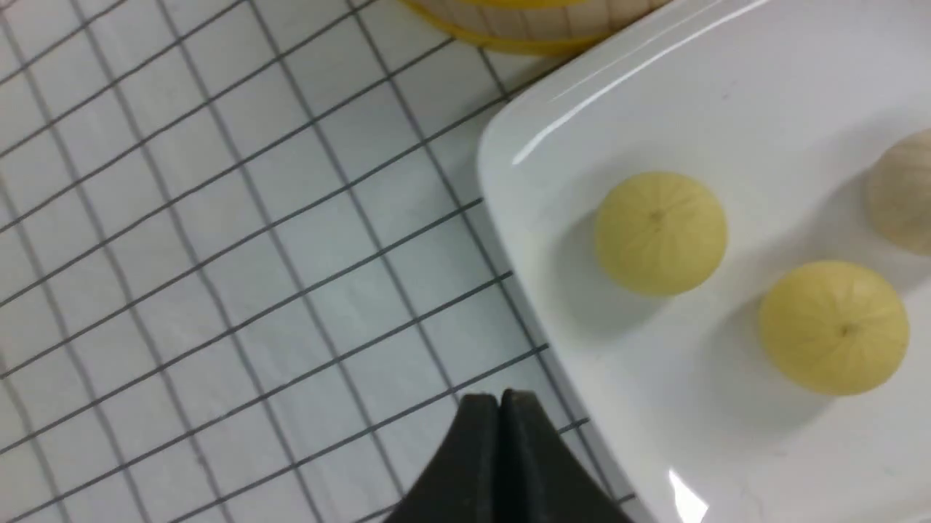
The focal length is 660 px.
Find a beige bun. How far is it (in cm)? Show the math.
Location: (904, 193)
Endpoints: (896, 143), (896, 245)
Size in the image = 245 - 143 = 102 px
Real size ~ 4.2 cm
Depth = focal length * real size / size in the image = 660 * 4.2 / 102 = 27.2 cm
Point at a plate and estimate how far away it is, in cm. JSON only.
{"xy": [582, 110], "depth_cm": 31.9}
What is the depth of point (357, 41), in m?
0.362
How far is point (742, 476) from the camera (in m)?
0.297
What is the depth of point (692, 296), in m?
0.305
